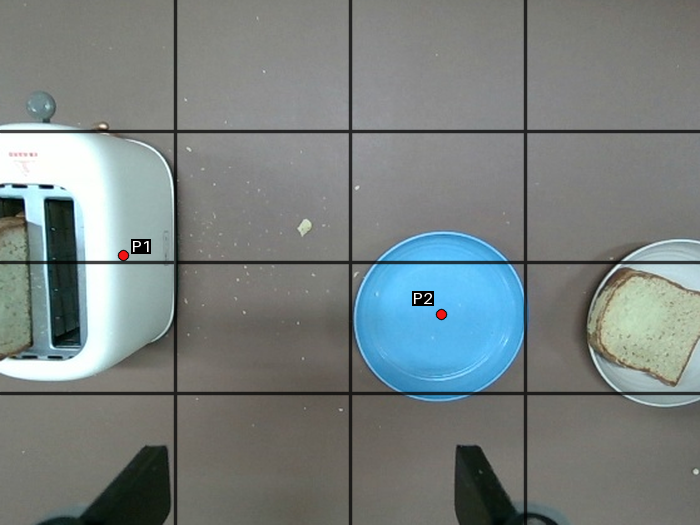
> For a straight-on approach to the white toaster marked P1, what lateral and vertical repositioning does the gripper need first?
18.5 cm to the left and 5.4 cm up
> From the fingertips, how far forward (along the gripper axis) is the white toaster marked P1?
26.7 cm
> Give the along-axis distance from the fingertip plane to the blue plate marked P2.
40.7 cm
